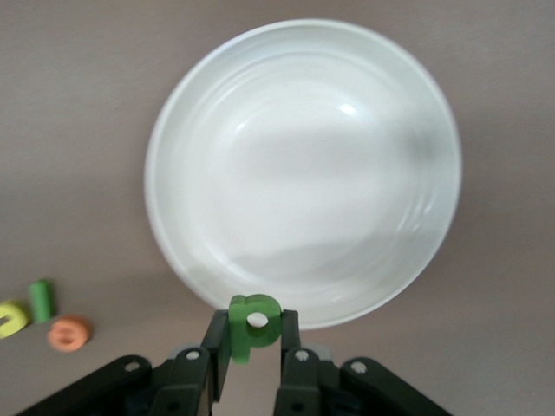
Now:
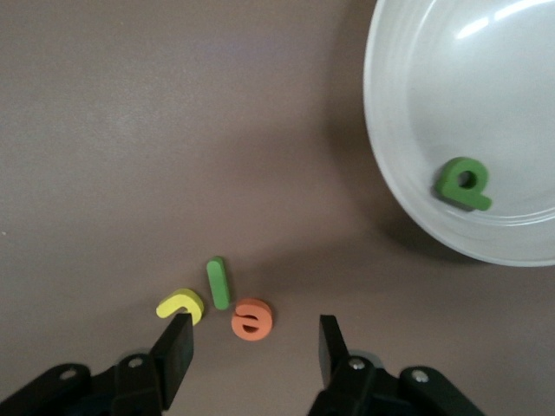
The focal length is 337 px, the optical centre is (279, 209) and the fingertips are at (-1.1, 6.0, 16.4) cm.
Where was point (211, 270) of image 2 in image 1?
[33, 291]
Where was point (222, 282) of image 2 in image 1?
[45, 300]
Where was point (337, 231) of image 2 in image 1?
[148, 272]
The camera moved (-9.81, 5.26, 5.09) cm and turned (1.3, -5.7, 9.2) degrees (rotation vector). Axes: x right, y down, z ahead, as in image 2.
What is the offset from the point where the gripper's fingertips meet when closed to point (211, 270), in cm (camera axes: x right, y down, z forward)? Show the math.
Match in image 1: (33, 291)
Lens distortion: small
Without the rotation = (33, 291) rotated by (-1.3, 5.7, -9.2) degrees = (95, 327)
Shift in x = 95 - 211 = -116 px
Pixels from centre = 95 - 279 = -184 px
Depth = (focal length * move right - pixels from centre * move ahead) / shift = (337 * (-9.81) - (-184) * 5.09) / (-116) = (-3305.97 - (-936.56)) / (-116) = -2369.41 / (-116) = 20.4 cm
Right of the camera = (x - centre x) * depth / focal length = (211 - 279) * 20.4 / 337 = -4.1 cm
Down from the camera = (y - centre y) * depth / focal length = (270 - 209) * 20.4 / 337 = 3.7 cm
From the fingertips = (right, down, depth) - fingertips = (-4.1, 3.7, 20.4) - (-1.1, 6.0, 16.4) = (-3.0, -2.3, 4.0) cm
If I closed now, would that point be between the fingertips? no
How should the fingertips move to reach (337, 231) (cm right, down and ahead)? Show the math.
Match in image 1: (148, 272)
Lens distortion: small
Without the rotation = (148, 272) rotated by (-1.3, 5.7, -9.2) degrees = (196, 295)
Shift in x = 196 - 337 = -141 px
Pixels from centre = 196 - 279 = -83 px
Depth = (focal length * move right - pixels from centre * move ahead) / shift = (337 * (-9.81) - (-83) * 5.09) / (-141) = (-3305.97 - (-422.47)) / (-141) = -2883.5 / (-141) = 20.5 cm
Right of the camera = (x - centre x) * depth / focal length = (337 - 279) * 20.5 / 337 = 3.5 cm
Down from the camera = (y - centre y) * depth / focal length = (231 - 209) * 20.5 / 337 = 1.3 cm
From the fingertips = (right, down, depth) - fingertips = (3.5, 1.3, 20.5) - (-1.1, 6.0, 16.4) = (4.6, -4.7, 4.1) cm
If I closed now, would that point be between the fingertips? no
